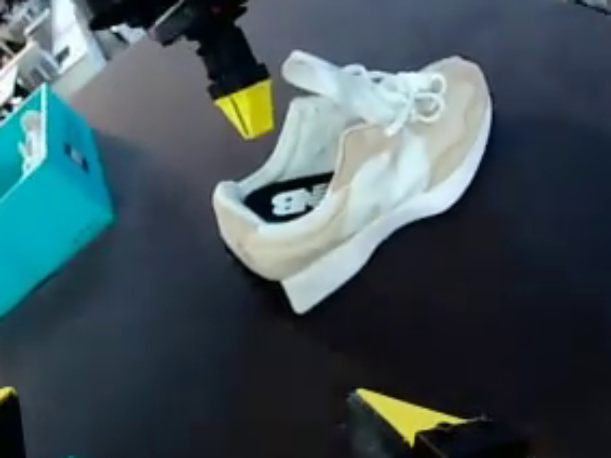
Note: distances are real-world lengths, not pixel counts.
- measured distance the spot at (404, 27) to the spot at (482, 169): 27.7 cm
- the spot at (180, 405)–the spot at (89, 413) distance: 11.9 cm
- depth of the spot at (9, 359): 51.5 cm
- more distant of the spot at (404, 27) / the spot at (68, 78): the spot at (68, 78)
